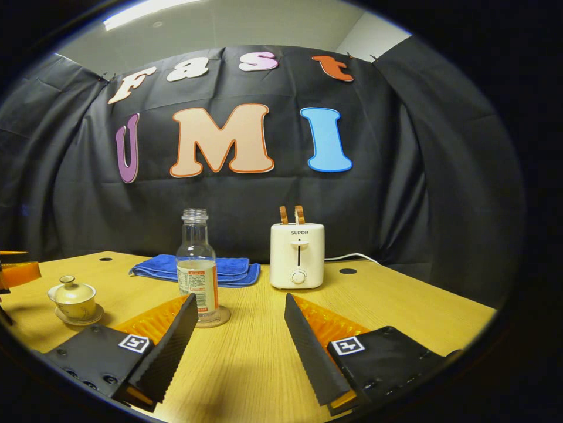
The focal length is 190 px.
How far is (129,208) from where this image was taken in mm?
586

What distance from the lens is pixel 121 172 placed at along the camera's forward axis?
571 mm

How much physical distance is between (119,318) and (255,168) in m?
0.599

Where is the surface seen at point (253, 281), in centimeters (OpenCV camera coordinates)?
(-6.6, 19.9, 44.0)

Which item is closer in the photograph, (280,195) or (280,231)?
(280,231)

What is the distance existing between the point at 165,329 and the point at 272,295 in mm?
331

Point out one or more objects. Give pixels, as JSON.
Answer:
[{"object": "cup", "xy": [74, 305]}]

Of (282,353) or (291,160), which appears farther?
(291,160)

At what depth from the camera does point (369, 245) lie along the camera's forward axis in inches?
25.37

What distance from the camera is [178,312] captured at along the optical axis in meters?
0.094

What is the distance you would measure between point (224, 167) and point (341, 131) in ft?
1.505

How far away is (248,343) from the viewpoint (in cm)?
19.0

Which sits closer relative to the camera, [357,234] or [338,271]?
[338,271]

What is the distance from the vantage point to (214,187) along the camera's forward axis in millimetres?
608

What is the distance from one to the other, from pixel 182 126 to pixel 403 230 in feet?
3.206

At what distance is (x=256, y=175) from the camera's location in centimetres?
61.7

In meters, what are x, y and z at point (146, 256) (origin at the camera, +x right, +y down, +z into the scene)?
(-0.545, 0.211, 0.603)

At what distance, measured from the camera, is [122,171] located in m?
0.572
